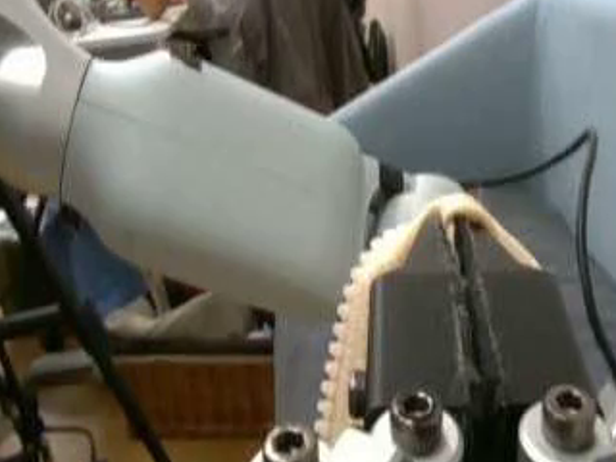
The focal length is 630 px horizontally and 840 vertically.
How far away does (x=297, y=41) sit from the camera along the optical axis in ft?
6.13

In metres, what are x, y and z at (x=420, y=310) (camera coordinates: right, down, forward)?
(0.022, 0.011, 0.118)

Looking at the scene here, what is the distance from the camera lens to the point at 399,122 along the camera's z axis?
1405 millimetres

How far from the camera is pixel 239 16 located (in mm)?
1914

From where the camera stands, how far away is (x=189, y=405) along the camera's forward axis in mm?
1690

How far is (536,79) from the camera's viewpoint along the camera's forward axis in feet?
4.48

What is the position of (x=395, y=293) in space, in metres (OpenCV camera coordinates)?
(0.018, 0.009, 0.123)

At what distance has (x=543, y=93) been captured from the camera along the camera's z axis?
4.346ft

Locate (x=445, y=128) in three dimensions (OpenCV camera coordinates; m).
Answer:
(0.314, -0.177, 1.405)

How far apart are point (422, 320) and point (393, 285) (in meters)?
0.01

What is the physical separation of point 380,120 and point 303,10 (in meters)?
0.60

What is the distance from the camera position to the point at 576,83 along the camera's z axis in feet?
3.88

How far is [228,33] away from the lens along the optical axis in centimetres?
193.7

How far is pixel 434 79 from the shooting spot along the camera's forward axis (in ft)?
4.55
